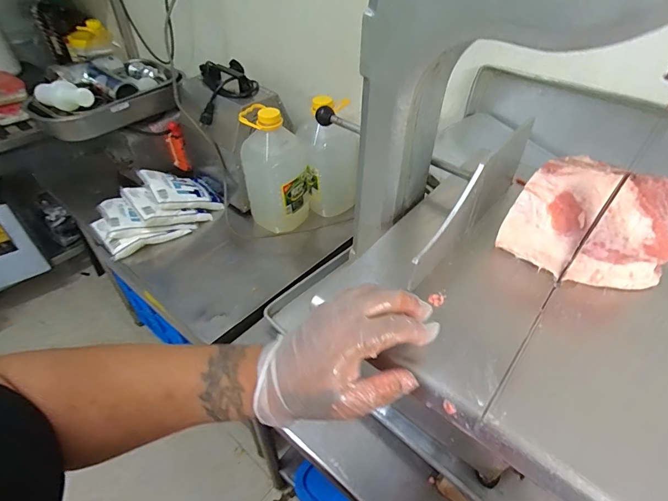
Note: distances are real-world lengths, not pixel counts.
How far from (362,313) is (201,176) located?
997mm

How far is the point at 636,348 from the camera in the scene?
34.7 centimetres

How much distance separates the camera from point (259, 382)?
31.1 cm

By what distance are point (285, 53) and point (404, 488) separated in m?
1.21

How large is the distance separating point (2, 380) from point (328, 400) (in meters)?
0.25

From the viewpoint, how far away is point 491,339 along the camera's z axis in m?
0.35

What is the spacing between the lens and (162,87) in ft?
3.30

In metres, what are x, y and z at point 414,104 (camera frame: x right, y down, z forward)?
(0.086, -0.153, 0.398)

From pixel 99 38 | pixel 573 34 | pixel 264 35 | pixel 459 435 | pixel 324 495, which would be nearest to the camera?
pixel 573 34

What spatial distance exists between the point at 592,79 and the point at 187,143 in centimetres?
98.0

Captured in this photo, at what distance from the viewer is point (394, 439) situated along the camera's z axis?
0.64 m

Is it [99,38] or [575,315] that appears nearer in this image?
[575,315]

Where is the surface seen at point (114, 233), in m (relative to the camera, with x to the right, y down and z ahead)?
(-0.515, -0.041, 0.934)

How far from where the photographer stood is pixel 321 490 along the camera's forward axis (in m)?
0.95

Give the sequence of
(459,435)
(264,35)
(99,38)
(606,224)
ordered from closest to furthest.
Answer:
(606,224), (459,435), (264,35), (99,38)

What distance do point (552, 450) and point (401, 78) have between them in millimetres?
352

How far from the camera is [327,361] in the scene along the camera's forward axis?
299 mm

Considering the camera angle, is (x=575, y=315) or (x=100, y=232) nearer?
(x=575, y=315)

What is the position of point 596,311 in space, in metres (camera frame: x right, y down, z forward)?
(0.271, 0.063, 0.378)

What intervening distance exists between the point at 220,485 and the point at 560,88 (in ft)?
4.89

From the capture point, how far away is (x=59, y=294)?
1.81 m

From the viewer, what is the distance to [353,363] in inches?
11.81
